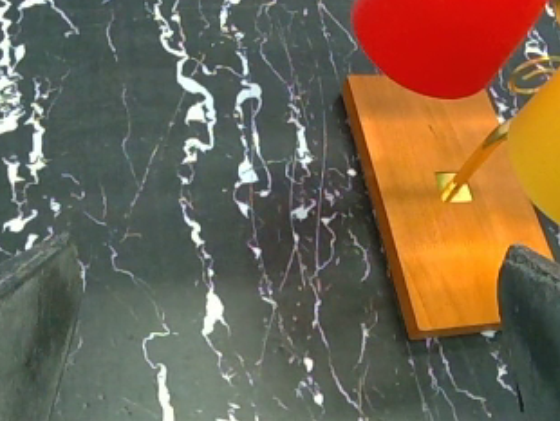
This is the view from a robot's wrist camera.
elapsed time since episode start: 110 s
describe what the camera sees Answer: A wooden base with gold metal parts sits on a dark surface with white veins, with rounded red and yellow objects above it and dark gripper fingers at the lower left and right edges.
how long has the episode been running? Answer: It's been running for 110 s.
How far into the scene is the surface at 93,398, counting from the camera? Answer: 16.2 in
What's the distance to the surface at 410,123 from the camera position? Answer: 21.3 in
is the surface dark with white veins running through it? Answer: Yes, it's dark with white veins.
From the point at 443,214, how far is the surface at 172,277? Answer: 7.7 in
